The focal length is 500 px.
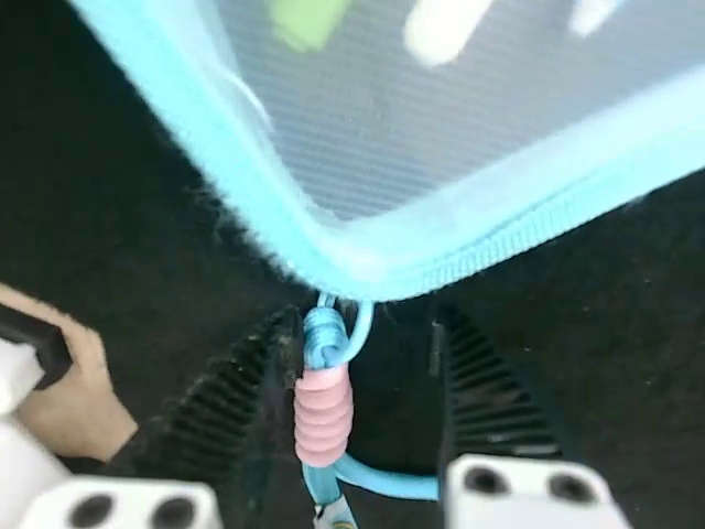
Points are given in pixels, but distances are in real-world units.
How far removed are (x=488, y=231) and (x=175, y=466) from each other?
0.243 ft

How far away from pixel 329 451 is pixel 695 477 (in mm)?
121

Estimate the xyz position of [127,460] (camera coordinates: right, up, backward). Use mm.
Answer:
(-36, -33, -82)

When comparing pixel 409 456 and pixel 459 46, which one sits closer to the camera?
pixel 459 46

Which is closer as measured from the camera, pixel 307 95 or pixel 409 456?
pixel 307 95

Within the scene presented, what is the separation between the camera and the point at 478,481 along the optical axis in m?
0.078

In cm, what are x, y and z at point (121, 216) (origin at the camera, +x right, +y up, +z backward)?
(-5.4, 1.0, -12.1)

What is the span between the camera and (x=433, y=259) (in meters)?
0.106

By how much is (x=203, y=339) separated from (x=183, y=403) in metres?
0.042

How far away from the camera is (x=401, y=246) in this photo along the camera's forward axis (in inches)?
4.29

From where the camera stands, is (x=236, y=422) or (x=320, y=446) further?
(x=320, y=446)

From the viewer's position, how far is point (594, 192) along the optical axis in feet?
0.337

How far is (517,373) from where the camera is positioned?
0.099m

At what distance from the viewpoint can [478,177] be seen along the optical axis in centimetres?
11.3

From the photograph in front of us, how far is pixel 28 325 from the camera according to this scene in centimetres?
13.3

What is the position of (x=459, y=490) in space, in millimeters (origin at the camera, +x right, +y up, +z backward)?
(17, -35, -75)

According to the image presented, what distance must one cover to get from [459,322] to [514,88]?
5.3 centimetres

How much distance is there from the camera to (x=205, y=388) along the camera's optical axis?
0.327 feet

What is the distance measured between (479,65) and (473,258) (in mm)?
40

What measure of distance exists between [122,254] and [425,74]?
0.084 m

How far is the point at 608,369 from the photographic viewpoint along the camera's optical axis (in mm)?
141
